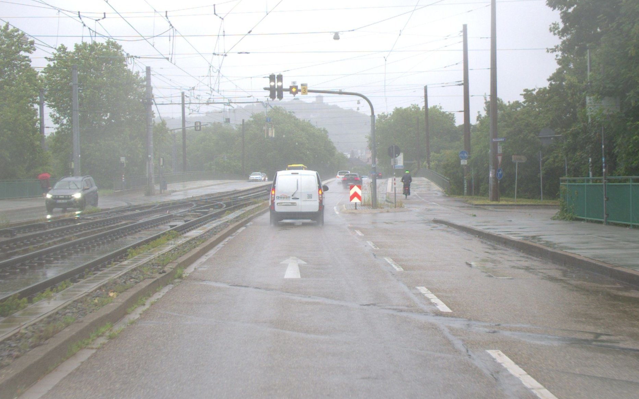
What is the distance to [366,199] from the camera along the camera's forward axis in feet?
171

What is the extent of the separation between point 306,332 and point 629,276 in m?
7.05

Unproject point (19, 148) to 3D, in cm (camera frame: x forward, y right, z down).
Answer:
(7838, -2003, -338)

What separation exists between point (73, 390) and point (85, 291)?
5903 millimetres

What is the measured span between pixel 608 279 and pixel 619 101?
595 inches

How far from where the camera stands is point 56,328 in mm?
10732

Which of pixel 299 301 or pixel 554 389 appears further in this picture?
pixel 299 301

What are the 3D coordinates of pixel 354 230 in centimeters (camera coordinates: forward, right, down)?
(5222, 156, 138)

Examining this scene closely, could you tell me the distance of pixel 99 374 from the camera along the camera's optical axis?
29.5ft

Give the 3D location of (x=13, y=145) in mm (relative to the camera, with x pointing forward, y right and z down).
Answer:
(78256, -20361, -3580)

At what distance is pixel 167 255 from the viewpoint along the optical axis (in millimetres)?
20010

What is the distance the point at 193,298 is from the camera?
48.7 ft

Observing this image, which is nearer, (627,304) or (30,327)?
(30,327)

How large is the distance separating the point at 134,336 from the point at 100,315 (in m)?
1.05

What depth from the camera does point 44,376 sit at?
342 inches

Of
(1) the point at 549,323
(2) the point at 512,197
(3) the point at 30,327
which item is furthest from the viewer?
(2) the point at 512,197

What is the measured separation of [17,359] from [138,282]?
5.90 m

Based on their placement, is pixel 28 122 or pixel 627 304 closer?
pixel 627 304

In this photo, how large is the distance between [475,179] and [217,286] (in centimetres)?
6434

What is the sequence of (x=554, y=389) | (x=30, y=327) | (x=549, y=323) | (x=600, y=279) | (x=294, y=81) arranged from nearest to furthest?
(x=554, y=389) → (x=30, y=327) → (x=549, y=323) → (x=600, y=279) → (x=294, y=81)

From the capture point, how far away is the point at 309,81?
176 feet

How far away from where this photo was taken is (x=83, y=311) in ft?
40.0

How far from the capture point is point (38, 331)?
34.2ft
